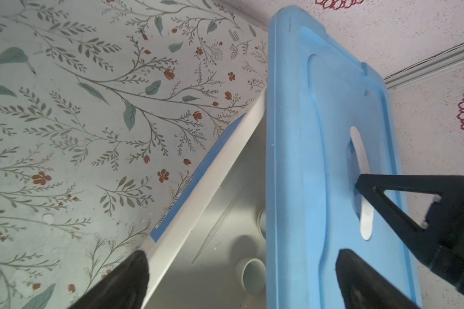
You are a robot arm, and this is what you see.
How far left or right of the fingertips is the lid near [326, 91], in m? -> 0.087 to the right
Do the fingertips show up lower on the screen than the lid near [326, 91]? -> yes
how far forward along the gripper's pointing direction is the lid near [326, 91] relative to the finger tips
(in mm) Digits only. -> 148
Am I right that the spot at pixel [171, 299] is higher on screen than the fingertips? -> no
